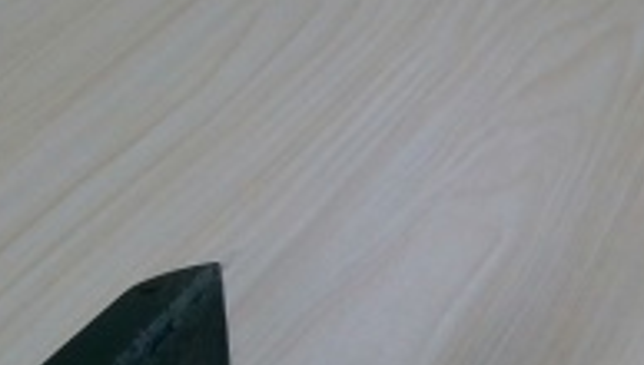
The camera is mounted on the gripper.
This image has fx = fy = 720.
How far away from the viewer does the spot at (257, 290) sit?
0.247 m.
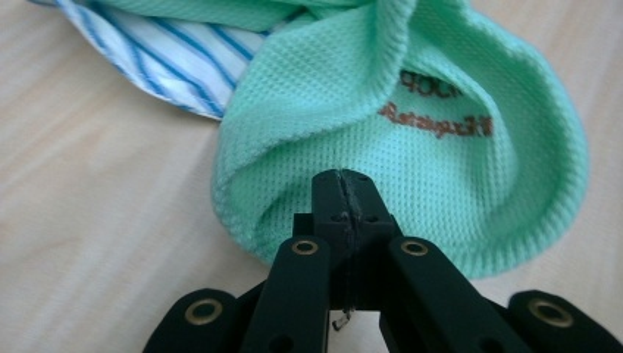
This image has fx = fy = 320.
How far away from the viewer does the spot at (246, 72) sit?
0.102 m.
